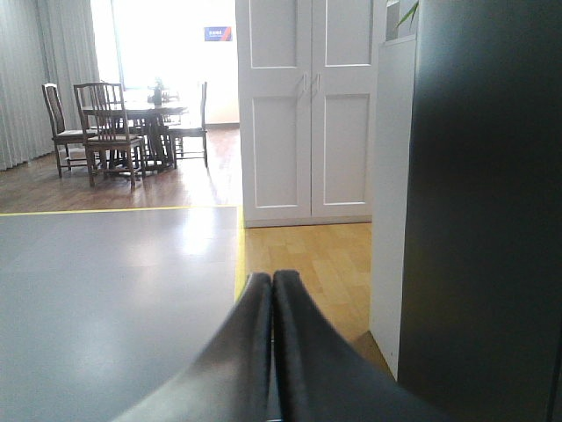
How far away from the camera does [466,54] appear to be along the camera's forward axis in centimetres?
82.6

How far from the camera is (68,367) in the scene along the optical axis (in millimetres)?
1612

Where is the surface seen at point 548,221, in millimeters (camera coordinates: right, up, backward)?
(400, -43, -629)

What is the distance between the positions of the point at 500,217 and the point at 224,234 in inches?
88.63

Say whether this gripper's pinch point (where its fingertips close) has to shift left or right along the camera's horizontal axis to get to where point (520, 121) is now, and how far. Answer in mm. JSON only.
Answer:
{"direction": "right", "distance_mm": 389}

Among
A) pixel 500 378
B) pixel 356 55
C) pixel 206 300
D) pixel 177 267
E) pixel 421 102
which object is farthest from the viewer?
pixel 356 55

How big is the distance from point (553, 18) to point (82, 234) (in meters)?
3.001

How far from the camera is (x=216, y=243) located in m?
2.735

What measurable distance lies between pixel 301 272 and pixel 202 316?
0.614 meters

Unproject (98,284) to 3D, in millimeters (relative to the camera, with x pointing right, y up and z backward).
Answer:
(-890, -478, -2248)

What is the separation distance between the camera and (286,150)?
2.852m

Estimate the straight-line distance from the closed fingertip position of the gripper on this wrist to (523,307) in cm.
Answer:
72.0

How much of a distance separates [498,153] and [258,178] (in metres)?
2.202

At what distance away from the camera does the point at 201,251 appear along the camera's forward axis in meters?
2.615

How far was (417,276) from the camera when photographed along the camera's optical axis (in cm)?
112.7

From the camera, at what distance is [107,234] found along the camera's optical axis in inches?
116.99

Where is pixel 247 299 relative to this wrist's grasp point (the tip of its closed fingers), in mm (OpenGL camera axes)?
(-6, 6, 22)

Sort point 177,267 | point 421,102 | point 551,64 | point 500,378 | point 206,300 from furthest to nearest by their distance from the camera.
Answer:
point 177,267, point 206,300, point 421,102, point 500,378, point 551,64

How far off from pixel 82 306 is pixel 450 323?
1694 millimetres

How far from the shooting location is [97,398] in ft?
4.748

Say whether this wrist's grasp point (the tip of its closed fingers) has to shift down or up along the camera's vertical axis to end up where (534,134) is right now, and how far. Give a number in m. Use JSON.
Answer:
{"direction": "up", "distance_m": 0.115}

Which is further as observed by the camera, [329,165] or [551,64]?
[329,165]

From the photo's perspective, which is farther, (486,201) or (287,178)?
(287,178)

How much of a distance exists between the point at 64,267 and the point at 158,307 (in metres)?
0.811

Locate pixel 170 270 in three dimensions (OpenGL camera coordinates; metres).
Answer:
(-0.547, -0.428, -2.367)

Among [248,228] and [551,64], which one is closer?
[551,64]

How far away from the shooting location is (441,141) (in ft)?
3.122
